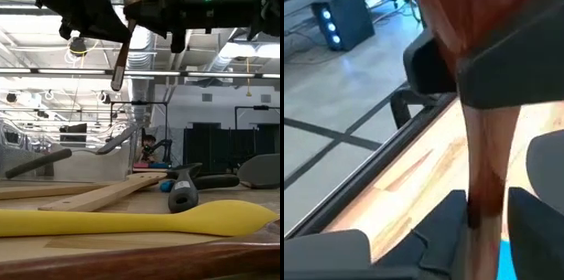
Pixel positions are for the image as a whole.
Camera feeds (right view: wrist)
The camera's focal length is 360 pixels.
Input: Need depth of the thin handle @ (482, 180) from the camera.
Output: 0.092 meters.
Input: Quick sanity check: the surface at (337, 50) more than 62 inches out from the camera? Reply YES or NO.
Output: YES.
